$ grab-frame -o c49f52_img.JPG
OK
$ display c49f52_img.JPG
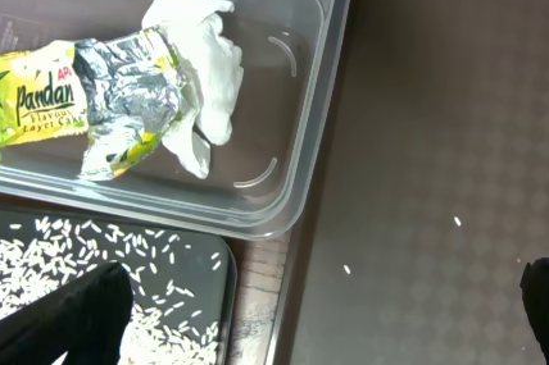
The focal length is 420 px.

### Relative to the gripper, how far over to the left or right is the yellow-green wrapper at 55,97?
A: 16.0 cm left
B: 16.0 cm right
A: 16.0 cm left

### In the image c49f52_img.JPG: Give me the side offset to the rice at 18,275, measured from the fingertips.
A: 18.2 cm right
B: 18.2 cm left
B: 18.2 cm left

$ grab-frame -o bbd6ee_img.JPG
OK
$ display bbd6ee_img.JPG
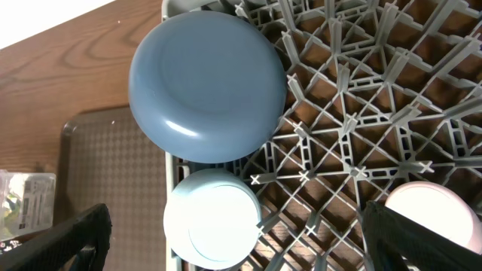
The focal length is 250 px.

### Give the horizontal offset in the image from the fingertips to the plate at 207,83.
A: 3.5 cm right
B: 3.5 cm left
B: 3.5 cm left

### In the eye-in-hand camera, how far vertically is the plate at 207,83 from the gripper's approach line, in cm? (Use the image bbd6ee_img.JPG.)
1.1 cm up

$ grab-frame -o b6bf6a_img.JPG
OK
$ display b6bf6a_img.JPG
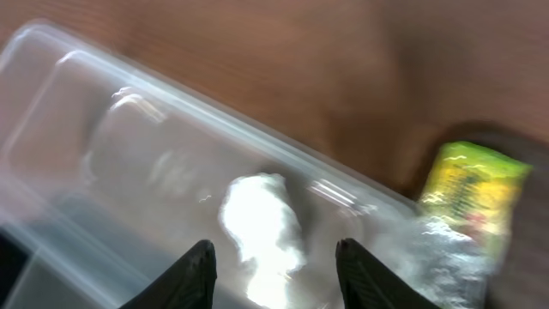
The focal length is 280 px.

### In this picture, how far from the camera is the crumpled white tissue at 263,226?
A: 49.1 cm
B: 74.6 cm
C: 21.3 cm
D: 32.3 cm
C: 21.3 cm

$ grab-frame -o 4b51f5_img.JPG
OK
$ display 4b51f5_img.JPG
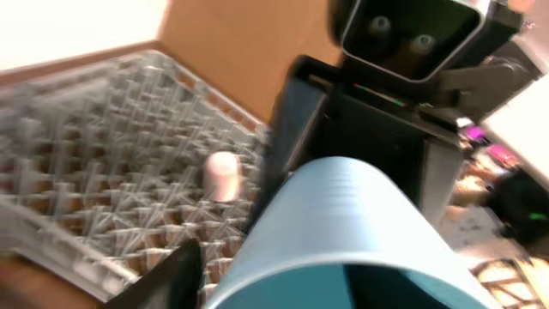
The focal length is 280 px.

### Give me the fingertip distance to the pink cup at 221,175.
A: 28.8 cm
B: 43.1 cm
B: 43.1 cm

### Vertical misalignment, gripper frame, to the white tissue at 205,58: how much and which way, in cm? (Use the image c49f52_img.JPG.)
0.9 cm up

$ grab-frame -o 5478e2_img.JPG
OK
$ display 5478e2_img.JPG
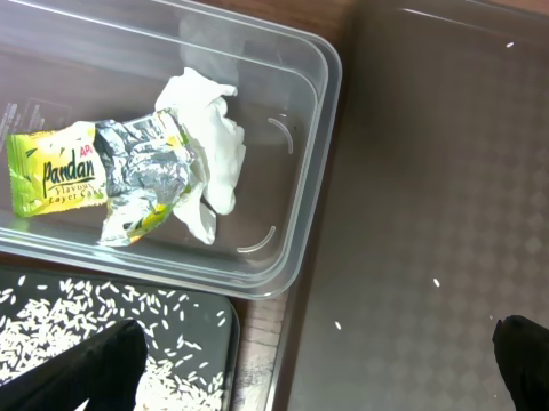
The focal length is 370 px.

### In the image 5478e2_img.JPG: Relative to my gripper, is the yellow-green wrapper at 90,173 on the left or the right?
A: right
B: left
B: left

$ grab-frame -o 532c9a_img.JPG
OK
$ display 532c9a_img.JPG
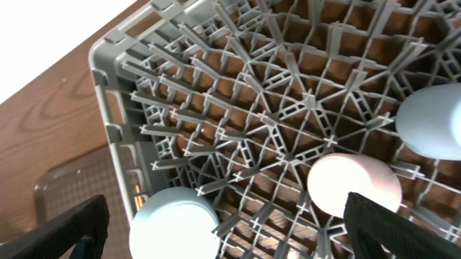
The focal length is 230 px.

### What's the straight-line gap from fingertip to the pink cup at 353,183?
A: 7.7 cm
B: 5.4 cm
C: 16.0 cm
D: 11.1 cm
C: 16.0 cm

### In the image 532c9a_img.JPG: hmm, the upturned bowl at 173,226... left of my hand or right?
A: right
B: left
B: left

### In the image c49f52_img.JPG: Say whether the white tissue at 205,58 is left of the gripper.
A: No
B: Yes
B: Yes

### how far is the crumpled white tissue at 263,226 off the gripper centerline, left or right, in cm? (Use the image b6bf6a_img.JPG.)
1.0 cm left

